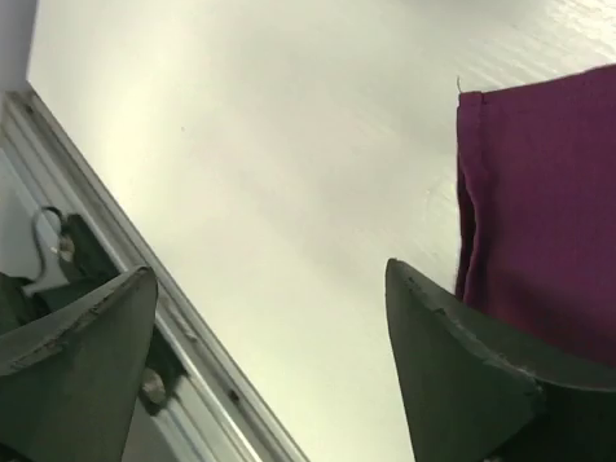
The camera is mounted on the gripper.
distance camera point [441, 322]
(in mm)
99 millimeters from the camera.
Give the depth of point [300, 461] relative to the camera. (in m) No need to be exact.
Estimated at 0.32 meters.
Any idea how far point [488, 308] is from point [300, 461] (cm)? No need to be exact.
About 17 centimeters.
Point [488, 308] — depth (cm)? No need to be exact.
About 22 centimeters from the camera.
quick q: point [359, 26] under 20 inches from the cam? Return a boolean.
True
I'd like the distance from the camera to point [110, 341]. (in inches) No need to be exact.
Roughly 4 inches from the viewpoint.
